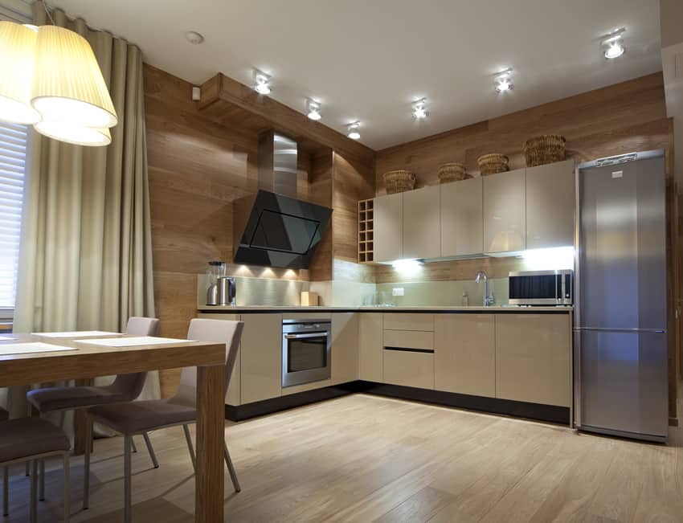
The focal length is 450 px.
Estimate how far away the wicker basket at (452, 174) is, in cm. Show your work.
Opposite edges: (437, 174), (466, 169)
Physical span ≈ 29.3 cm
Span in the image = √((466 - 437)² + (174 - 169)²) = 29 px
Distance from the camera = focal length · physical span / span in the image = 450 · 29.3 / 29 = 454.7 cm
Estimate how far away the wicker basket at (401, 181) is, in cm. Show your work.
Opposite edges: (382, 181), (416, 181)
Physical span ≈ 36.5 cm
Span in the image = 416 - 382 = 34 px
Distance from the camera = focal length · physical span / span in the image = 450 · 36.5 / 34 = 483.1 cm
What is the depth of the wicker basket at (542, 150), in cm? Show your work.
Opposite edges: (524, 153), (566, 145)
Physical span ≈ 36.6 cm
Span in the image = √((566 - 524)² + (153 - 145)²) = 43 px
Distance from the camera = focal length · physical span / span in the image = 450 · 36.6 / 43 = 383.0 cm
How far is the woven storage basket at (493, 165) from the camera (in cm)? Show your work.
Opposite edges: (477, 164), (508, 164)
Physical span ≈ 28.8 cm
Span in the image = 508 - 477 = 31 px
Distance from the camera = focal length · physical span / span in the image = 450 · 28.8 / 31 = 418.1 cm
